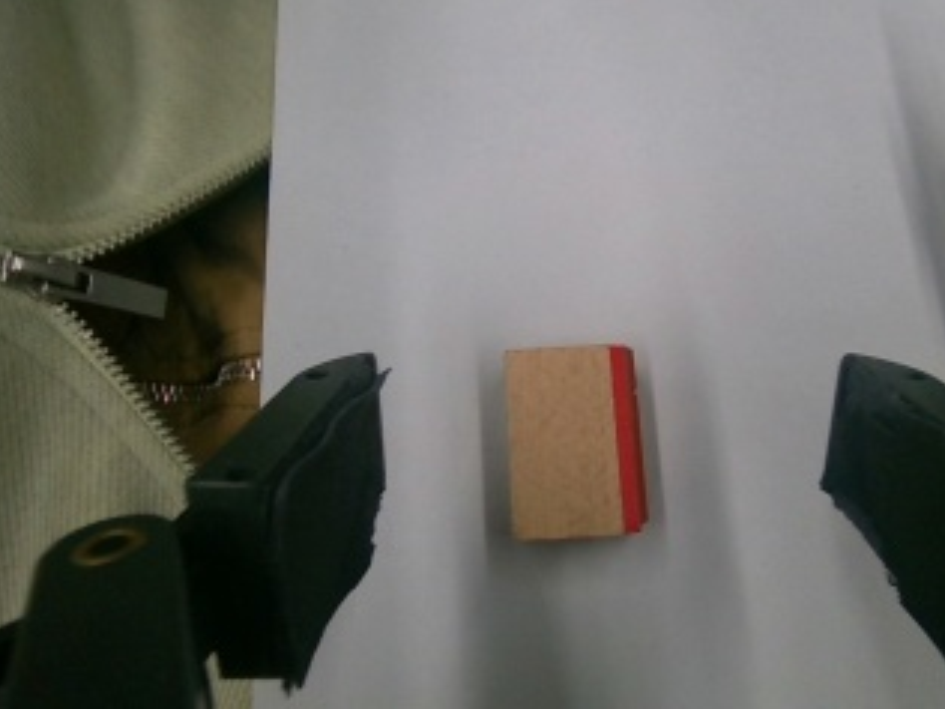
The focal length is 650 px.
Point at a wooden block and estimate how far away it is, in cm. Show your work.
Pixel: (578, 480)
Opposite edges: (571, 347), (579, 535)
Apparent size = sqrt((579 - 571)^2 + (535 - 347)^2) = 188 px
Physical size ≈ 3.5 cm
Depth = focal length * physical size / apparent size = 650 * 3.5 / 188 = 12.1 cm
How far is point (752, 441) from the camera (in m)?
0.134
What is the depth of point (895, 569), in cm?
8.3
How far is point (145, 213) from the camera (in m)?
0.162
